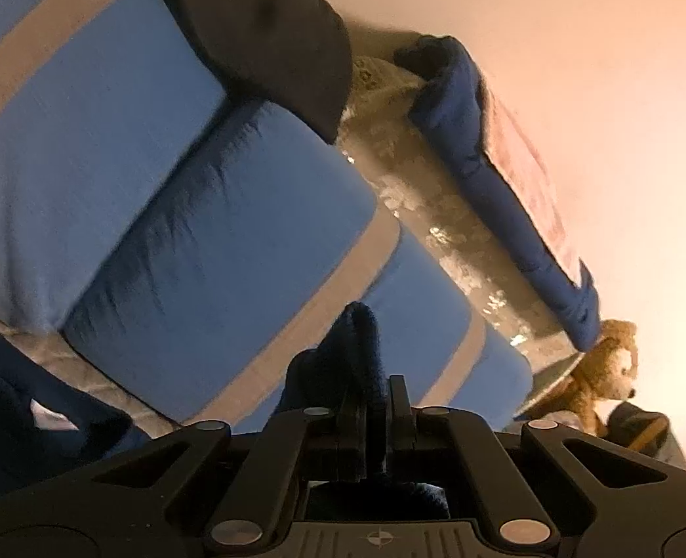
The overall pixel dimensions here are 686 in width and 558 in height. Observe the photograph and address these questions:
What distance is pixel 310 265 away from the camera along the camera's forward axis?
1.445 feet

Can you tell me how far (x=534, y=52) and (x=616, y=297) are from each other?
64.8 cm

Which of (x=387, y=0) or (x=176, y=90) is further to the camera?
(x=387, y=0)

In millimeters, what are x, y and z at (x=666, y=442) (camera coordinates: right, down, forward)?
(755, 394, 904)

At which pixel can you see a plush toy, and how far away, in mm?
(607, 364), 881 mm

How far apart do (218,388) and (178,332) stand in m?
0.073

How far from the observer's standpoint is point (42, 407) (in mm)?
328

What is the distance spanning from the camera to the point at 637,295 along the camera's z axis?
40.72 inches

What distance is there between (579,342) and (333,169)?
20.16 inches

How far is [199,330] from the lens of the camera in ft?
1.378

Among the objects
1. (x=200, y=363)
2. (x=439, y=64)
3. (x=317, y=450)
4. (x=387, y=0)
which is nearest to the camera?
(x=317, y=450)

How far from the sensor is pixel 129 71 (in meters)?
0.324

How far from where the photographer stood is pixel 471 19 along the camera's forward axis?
2.038 ft

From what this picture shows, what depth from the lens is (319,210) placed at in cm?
43.2

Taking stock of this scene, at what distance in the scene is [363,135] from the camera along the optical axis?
1.676ft

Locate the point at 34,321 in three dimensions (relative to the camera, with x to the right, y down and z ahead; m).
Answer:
(-0.270, 0.037, 0.358)

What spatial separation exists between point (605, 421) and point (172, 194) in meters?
1.172

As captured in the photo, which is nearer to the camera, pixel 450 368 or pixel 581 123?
pixel 450 368
